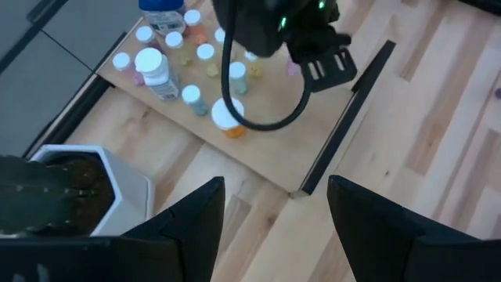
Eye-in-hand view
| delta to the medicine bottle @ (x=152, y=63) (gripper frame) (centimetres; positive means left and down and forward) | 15.3, -4.0, 27.6 |
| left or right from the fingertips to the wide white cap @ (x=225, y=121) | left |
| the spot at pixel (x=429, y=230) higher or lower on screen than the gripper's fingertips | lower |
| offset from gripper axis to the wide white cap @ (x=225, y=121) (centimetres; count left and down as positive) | 4.9, 3.5 |
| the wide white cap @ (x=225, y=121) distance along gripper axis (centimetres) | 23.9 |
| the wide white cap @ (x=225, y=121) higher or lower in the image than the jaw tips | higher |
